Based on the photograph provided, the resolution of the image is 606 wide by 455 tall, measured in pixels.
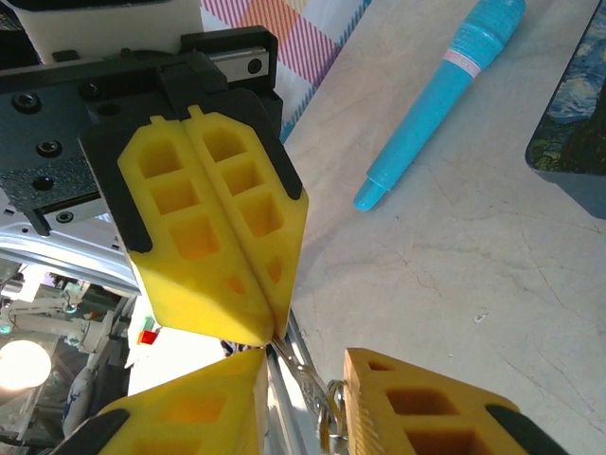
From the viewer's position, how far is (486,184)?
0.305 m

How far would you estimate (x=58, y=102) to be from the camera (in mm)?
100

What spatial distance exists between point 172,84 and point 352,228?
0.343 m

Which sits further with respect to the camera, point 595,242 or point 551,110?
point 595,242

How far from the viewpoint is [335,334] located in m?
0.388

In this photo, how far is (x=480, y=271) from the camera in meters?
0.281

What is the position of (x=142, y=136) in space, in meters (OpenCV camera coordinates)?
(-0.041, -0.024, 0.097)

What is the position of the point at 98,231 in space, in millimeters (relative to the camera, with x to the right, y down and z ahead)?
(-227, 3, 421)

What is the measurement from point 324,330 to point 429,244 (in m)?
0.151

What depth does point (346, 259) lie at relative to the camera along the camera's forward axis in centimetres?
42.1

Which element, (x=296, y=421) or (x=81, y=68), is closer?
(x=81, y=68)

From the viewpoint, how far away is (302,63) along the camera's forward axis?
714mm

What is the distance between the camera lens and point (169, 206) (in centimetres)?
9.6

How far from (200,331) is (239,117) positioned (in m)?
0.062

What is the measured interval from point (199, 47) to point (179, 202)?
64 mm

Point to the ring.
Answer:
(327, 422)

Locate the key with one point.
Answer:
[295, 361]

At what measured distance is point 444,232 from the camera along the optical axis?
1.055 feet

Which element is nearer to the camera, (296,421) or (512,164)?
(512,164)
